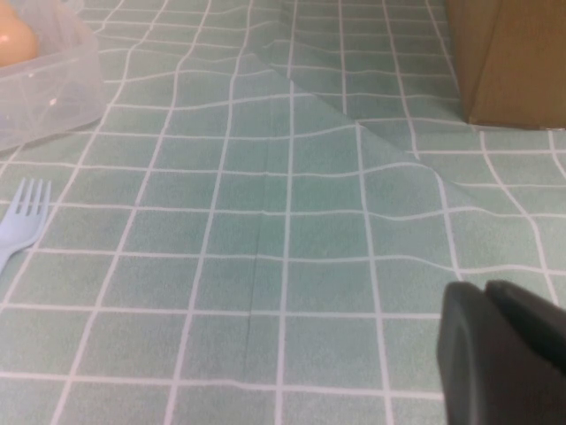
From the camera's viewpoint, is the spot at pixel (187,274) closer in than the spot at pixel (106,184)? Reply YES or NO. YES
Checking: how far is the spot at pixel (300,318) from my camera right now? 265 millimetres
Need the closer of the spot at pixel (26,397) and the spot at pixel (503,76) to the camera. the spot at pixel (26,397)
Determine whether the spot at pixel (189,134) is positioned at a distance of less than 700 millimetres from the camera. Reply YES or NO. YES
